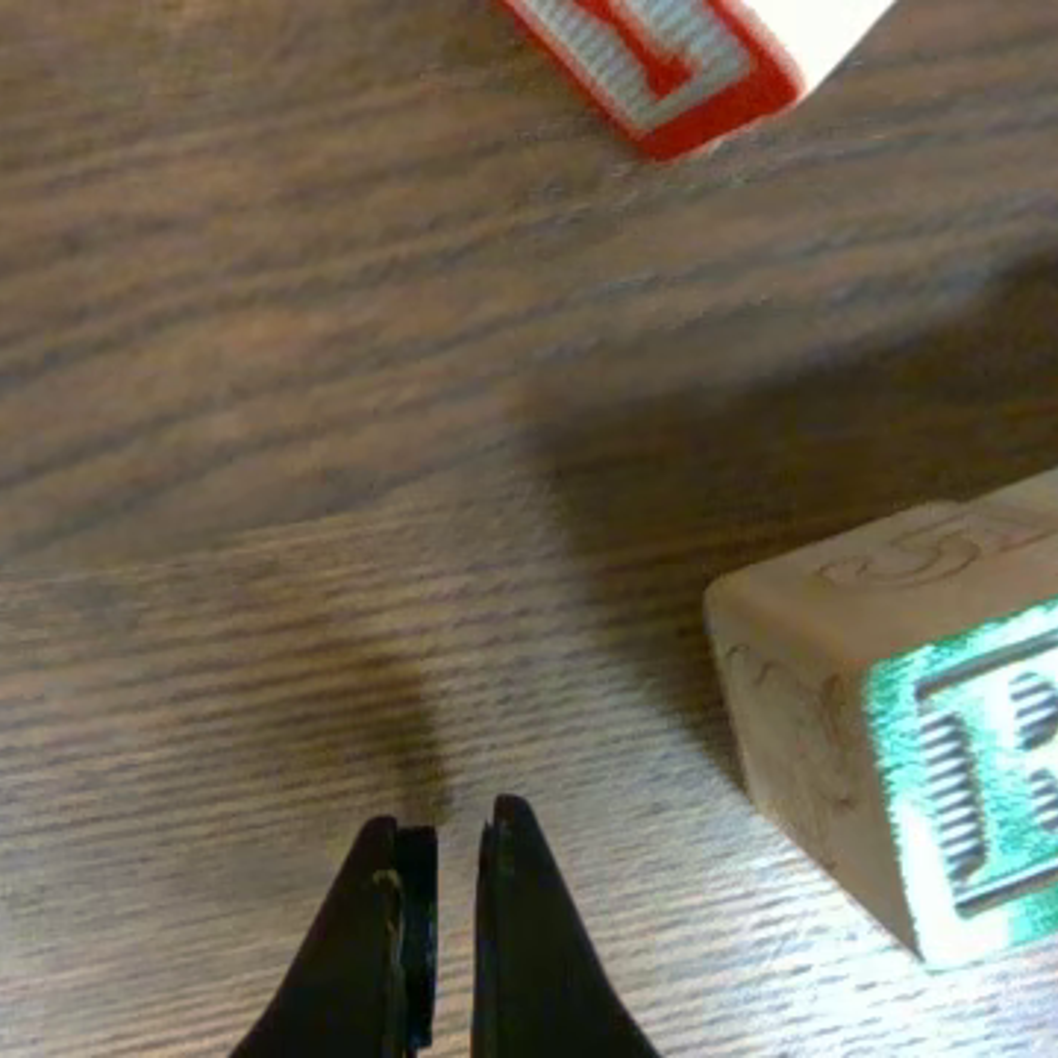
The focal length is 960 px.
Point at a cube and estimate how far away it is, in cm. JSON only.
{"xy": [959, 650], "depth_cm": 7.7}
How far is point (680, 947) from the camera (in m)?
0.113
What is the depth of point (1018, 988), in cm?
12.1
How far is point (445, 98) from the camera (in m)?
0.094
